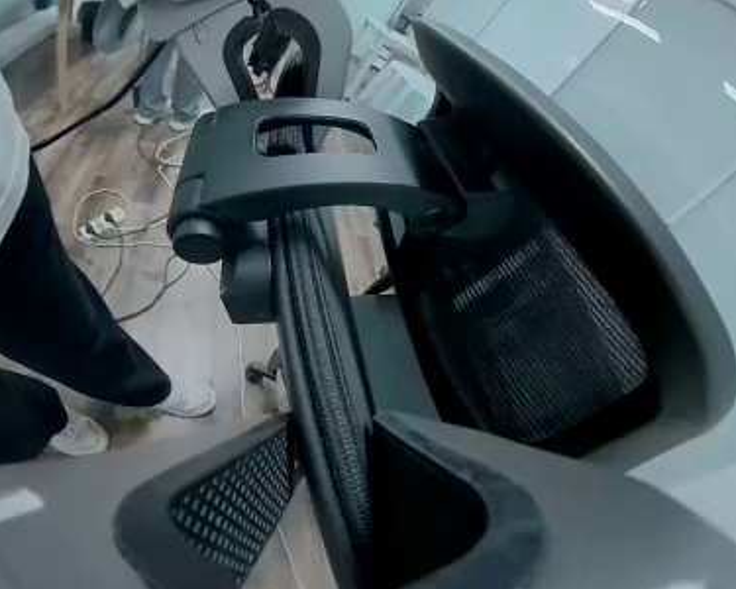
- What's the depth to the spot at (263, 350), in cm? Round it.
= 115
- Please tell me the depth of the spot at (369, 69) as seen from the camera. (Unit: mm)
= 2774
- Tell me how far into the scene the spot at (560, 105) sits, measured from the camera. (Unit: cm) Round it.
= 171
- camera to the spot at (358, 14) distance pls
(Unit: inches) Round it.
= 134
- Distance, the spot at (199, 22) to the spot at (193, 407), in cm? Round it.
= 102
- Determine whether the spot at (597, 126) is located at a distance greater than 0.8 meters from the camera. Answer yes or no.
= Yes.
